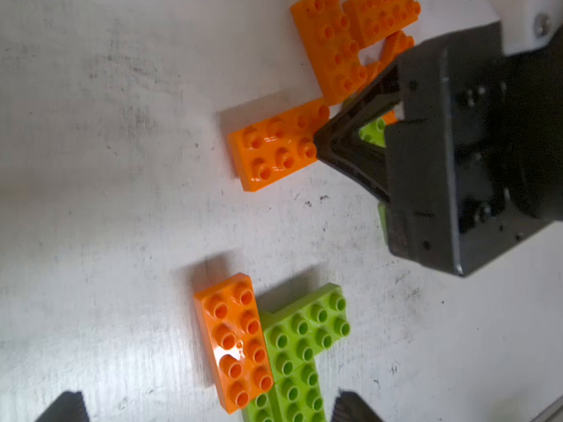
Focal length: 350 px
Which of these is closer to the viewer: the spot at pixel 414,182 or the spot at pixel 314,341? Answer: the spot at pixel 414,182
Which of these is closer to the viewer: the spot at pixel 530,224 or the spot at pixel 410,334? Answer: the spot at pixel 530,224
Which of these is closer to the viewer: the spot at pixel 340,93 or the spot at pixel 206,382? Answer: the spot at pixel 206,382
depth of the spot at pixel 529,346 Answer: about 45.9 centimetres
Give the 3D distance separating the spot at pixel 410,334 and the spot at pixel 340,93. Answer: about 19.5 centimetres
